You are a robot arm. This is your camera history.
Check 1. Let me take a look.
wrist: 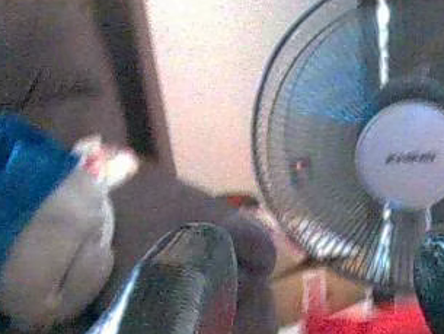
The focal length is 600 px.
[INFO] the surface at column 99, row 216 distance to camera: 95.4cm
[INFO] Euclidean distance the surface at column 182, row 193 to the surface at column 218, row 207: 11.3cm
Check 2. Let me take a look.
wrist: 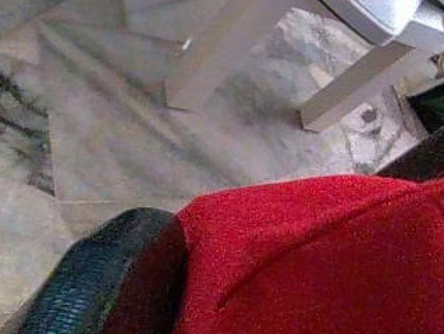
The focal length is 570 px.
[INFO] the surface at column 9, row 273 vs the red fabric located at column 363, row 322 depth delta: 66.5cm
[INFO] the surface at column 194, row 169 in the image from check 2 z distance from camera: 92.4cm
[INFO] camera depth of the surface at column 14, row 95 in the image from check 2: 83.7cm
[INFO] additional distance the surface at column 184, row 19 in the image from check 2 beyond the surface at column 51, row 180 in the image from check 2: 21.9cm
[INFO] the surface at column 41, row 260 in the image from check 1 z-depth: 90.0cm
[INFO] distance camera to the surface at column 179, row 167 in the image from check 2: 91.1cm
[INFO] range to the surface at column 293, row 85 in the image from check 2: 111.2cm
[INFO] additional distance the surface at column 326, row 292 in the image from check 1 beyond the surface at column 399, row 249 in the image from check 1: 44.7cm
